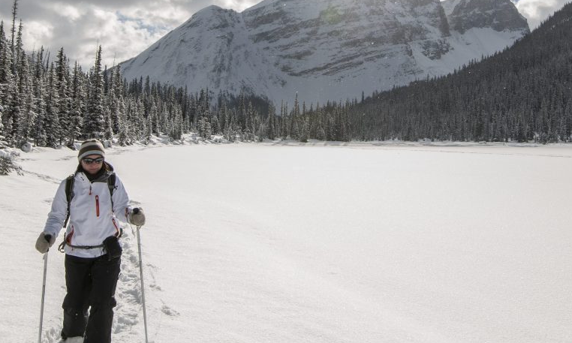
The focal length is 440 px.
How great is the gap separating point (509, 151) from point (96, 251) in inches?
3117

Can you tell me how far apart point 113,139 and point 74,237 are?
7020 centimetres

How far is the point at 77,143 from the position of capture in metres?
58.3

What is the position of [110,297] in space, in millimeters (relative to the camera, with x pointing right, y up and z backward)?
(-1909, -1354, -4720)

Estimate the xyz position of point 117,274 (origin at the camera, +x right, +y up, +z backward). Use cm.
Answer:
(-187, -112, -480)

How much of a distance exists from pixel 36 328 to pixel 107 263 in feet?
4.59

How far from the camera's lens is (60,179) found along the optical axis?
24095 millimetres

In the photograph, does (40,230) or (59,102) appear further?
(59,102)

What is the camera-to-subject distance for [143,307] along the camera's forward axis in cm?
526

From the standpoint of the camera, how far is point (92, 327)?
4.49 metres

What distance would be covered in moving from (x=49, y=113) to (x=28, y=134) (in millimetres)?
7102

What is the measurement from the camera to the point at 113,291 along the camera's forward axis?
4.74 meters

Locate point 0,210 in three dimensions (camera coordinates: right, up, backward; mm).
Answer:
(-8187, -1102, -12115)

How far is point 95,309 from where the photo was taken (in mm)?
4556

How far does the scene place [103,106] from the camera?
63329mm

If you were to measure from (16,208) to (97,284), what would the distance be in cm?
1013

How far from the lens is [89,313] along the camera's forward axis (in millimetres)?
4849

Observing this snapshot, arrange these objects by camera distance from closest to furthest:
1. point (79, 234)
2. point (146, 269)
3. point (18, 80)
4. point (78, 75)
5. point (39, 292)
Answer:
point (79, 234) < point (39, 292) < point (146, 269) < point (18, 80) < point (78, 75)

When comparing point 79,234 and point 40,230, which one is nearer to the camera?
point 79,234

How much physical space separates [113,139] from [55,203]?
70.6 meters

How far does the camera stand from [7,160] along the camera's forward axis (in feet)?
68.6

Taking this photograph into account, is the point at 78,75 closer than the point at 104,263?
No

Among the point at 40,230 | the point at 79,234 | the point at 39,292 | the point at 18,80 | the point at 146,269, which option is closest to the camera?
the point at 79,234
